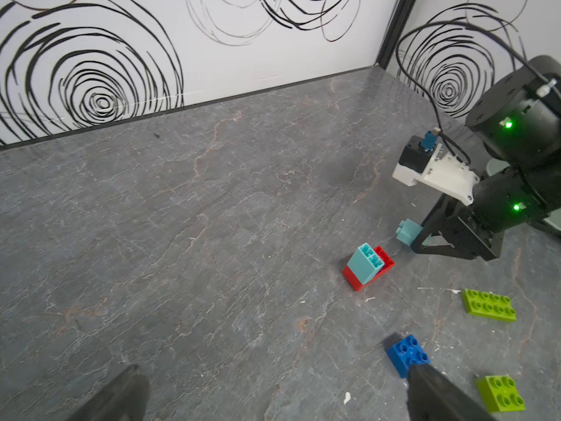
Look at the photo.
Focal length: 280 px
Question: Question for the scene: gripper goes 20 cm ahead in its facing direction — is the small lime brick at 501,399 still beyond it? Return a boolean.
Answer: False

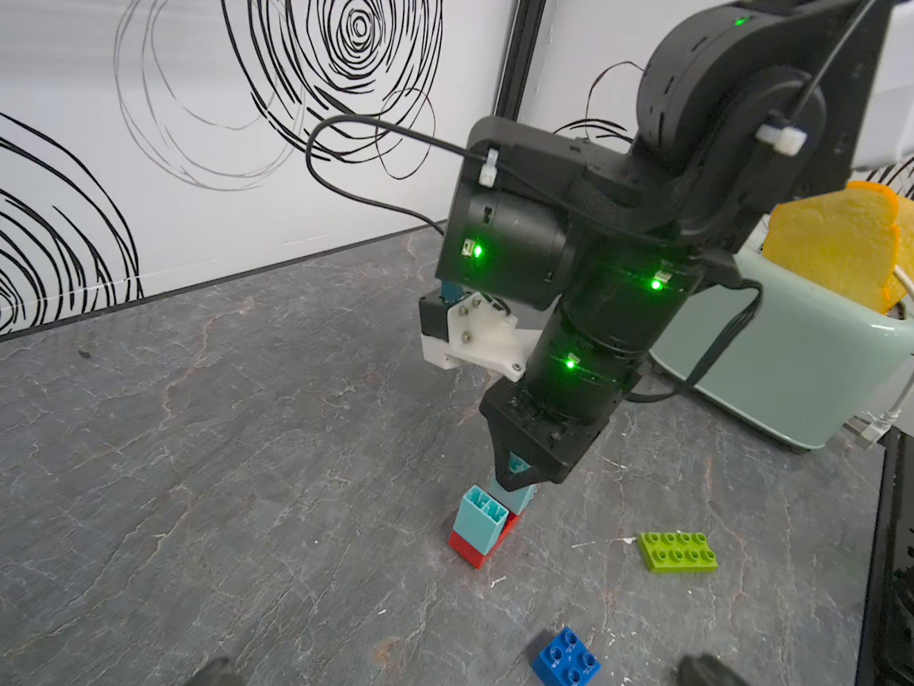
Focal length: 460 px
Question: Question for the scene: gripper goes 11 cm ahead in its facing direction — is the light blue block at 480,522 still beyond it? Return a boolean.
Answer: True

